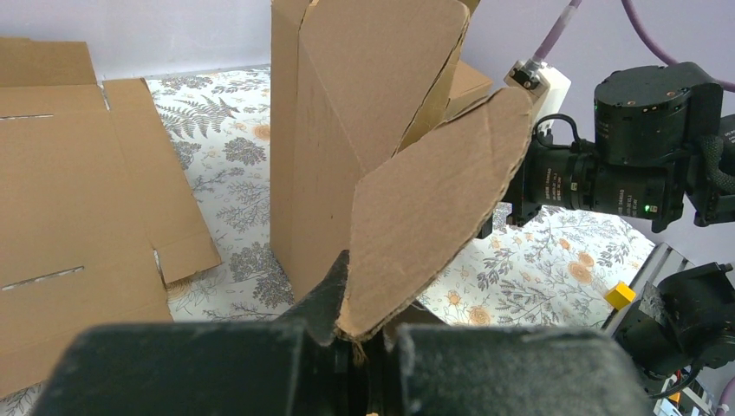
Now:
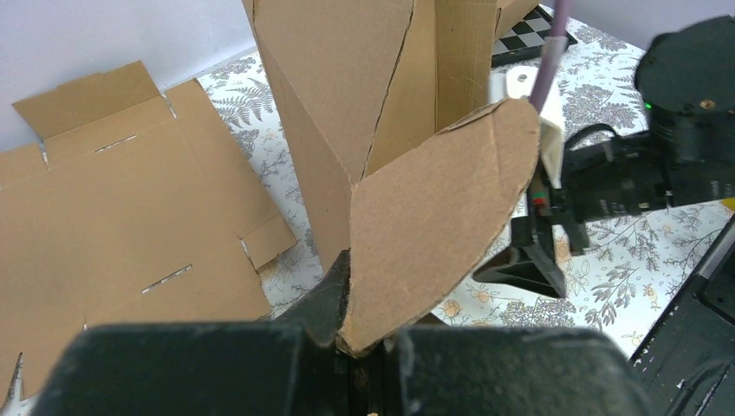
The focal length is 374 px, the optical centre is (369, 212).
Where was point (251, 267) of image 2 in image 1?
[160, 281]
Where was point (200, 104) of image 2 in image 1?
[142, 104]
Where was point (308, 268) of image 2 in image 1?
[226, 293]
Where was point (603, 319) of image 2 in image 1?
hidden
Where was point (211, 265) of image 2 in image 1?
[109, 271]
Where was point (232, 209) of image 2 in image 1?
[152, 215]
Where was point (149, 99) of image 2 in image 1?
[81, 84]
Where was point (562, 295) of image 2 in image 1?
hidden
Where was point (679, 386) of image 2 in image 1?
out of view
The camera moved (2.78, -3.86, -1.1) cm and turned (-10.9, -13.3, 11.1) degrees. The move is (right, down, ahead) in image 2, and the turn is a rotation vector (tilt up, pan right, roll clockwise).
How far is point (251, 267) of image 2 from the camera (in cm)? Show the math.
Match in image 1: (160, 281)
Lens distortion: small
Without the rotation = (160, 281) rotated by (10.9, 13.3, -11.1) degrees = (274, 233)
Parallax in y = 233 - 267 = -34 px
Pixels from centre = 233 - 212 = 21 px
Depth = (focal length * move down - pixels from centre * move ahead) / parallax = (374 * (-3.86) - 21 * (-1.1)) / (-34) = (-1443.64 - (-23.1)) / (-34) = -1420.54 / (-34) = 41.8 cm
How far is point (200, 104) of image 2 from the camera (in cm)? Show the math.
Match in image 1: (142, 104)
Lens distortion: small
Without the rotation = (142, 104) rotated by (10.9, 13.3, -11.1) degrees = (216, 76)
Parallax in y = 76 - 104 = -28 px
Pixels from centre = 76 - 212 = -136 px
Depth = (focal length * move down - pixels from centre * move ahead) / parallax = (374 * (-3.86) - (-136) * (-1.1)) / (-28) = (-1443.64 - 149.6) / (-28) = -1593.24 / (-28) = 56.9 cm
